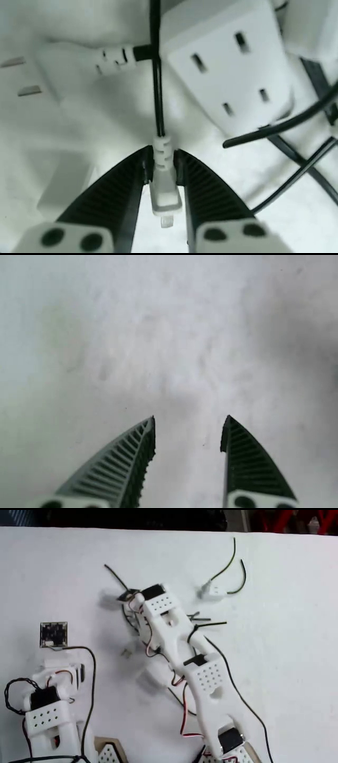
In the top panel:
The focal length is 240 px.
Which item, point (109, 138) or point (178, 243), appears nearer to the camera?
point (109, 138)

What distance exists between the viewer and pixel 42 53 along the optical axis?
0.092 m

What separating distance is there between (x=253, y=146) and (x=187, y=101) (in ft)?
0.136

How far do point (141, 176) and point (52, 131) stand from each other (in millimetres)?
52

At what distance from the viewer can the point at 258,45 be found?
0.063m

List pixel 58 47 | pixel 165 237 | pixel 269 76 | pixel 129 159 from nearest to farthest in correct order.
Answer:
1. pixel 269 76
2. pixel 58 47
3. pixel 129 159
4. pixel 165 237

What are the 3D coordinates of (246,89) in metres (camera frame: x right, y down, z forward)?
(0.022, -0.011, 0.073)

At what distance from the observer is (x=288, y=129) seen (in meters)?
0.082

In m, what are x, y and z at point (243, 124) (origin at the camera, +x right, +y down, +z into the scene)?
(0.025, -0.001, 0.085)

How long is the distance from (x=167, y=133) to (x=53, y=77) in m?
0.054

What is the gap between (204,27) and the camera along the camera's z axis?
0.196 feet

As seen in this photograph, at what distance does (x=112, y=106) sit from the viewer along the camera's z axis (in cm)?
10.9

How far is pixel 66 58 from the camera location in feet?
0.303

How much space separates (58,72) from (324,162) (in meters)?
0.130

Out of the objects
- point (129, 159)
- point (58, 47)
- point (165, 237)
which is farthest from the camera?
point (165, 237)

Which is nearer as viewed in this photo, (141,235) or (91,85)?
(91,85)

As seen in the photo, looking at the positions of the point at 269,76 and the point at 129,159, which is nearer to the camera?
the point at 269,76

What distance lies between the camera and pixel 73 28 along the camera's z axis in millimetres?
89

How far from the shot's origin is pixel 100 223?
3.15 inches

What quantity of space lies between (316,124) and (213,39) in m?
0.072

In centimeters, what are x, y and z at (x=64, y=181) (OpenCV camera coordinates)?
(-5.6, 2.8, 12.1)

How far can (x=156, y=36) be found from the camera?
8.6 cm
